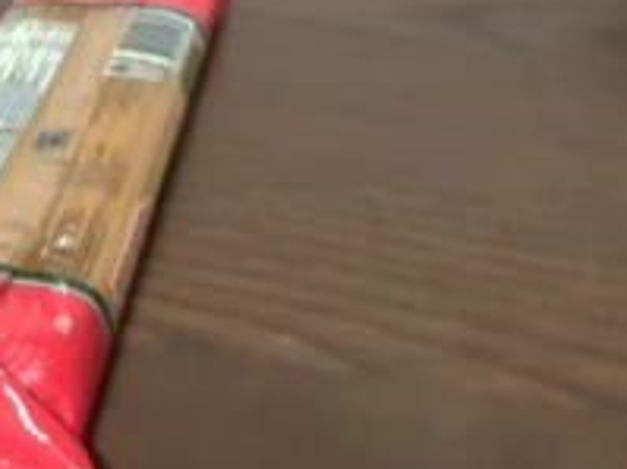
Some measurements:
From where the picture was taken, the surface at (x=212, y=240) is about 0.375 m away.
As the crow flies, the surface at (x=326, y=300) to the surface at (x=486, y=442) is 0.077 m.
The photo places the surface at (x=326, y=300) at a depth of 0.352 m.
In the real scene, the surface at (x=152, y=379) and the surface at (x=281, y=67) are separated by 0.192 m, point to point.
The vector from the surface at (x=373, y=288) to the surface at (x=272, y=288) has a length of 0.034 m.
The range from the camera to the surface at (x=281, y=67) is 0.471 m.
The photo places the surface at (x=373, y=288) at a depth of 0.358 m.
